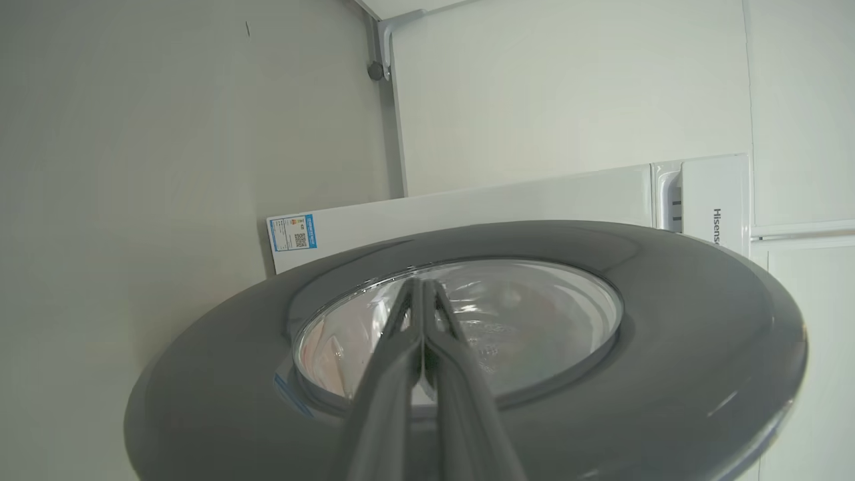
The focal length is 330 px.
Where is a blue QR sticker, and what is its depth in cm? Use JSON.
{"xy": [292, 232], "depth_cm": 62.4}
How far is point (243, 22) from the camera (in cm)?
64.5
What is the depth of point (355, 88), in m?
1.041
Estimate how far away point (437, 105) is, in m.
1.053
